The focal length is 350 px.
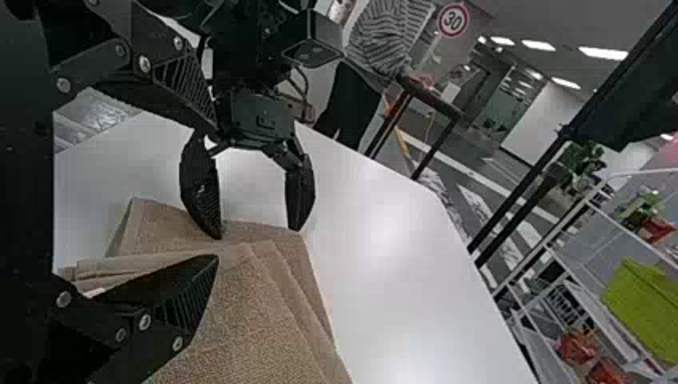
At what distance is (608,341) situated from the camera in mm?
1555

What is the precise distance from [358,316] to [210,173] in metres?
0.21

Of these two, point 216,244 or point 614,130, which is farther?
point 614,130

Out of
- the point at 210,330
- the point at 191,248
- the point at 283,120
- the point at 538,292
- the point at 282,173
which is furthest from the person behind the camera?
the point at 538,292

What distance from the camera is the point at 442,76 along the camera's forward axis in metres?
2.34

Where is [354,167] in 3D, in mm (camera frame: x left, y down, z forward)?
(-21, -49, 728)

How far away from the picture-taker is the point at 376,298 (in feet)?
1.34

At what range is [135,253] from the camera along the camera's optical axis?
0.28m

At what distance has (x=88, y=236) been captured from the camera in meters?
0.28

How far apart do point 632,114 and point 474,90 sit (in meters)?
6.09

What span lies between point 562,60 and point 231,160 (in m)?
7.96

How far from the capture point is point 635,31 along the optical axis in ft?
15.91

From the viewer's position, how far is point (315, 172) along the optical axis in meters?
0.61

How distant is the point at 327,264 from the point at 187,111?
27.7 cm

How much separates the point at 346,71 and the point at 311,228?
5.700 ft

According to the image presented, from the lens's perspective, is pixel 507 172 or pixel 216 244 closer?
pixel 216 244

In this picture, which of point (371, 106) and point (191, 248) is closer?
point (191, 248)

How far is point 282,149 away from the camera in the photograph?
37.3 centimetres

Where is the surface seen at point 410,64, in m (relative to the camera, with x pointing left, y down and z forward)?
(-0.384, -0.734, 2.023)

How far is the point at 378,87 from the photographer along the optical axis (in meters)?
2.08

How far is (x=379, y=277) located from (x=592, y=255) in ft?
6.17

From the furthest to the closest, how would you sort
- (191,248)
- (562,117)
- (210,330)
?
(562,117) > (191,248) > (210,330)

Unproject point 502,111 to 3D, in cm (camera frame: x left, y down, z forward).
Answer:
(-331.6, -165.8, 722.8)
